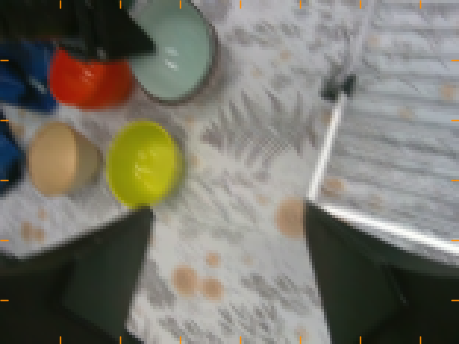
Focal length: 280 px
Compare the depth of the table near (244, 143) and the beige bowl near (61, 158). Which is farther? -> beige bowl
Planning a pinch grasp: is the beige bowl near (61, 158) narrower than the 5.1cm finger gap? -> No.
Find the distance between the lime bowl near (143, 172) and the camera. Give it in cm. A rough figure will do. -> 41
